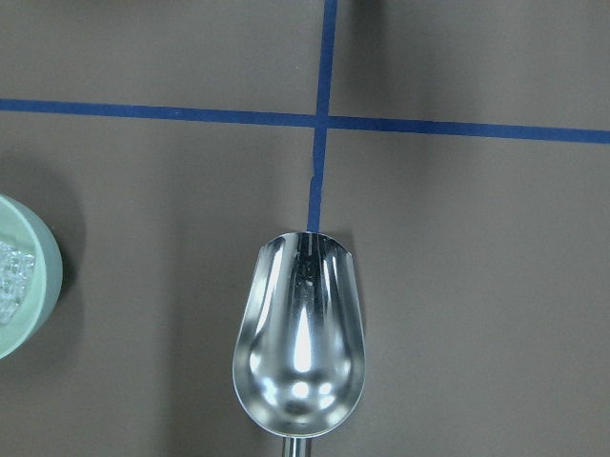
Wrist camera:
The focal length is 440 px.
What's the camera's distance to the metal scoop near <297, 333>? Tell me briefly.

13 inches, roughly.

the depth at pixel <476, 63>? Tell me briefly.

14 inches.

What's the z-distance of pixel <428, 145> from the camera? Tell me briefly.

Approximately 14 inches.

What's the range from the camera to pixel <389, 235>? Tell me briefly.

The depth is 14 inches.

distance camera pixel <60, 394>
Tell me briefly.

It's about 15 inches away.

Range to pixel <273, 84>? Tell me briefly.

The camera is 14 inches from pixel <273, 84>.

